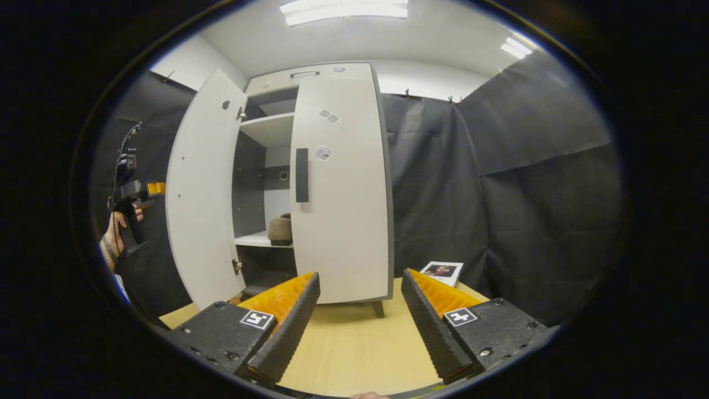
Work out how far the spot at pixel [229, 169] is from the camera's viewpoint.
a) 0.452 metres
b) 0.687 metres
a)
Depth order question: does the spot at pixel [330, 321] come after the spot at pixel [255, 262] going away from the camera?
a) Yes
b) No
b)
What's the distance to the spot at pixel [302, 117] from the camera position?
a) 0.438 metres
b) 0.225 metres
c) 0.855 metres
a)
In this picture, how far from the camera is the spot at pixel [312, 93]?
a) 0.453 metres
b) 0.841 metres
c) 1.561 metres
a)
the depth at the spot at pixel [237, 206]?
a) 0.838 metres
b) 0.512 metres
c) 1.373 metres
b)
For this image, determine the depth of the spot at pixel [373, 145].
a) 1.053 metres
b) 0.703 metres
c) 0.314 metres
d) 0.470 metres
d)
How far is the spot at pixel [229, 169] from the spot at pixel [302, 117]?
a) 1.677 metres
b) 0.526 metres
c) 0.939 metres
d) 0.295 metres
d)
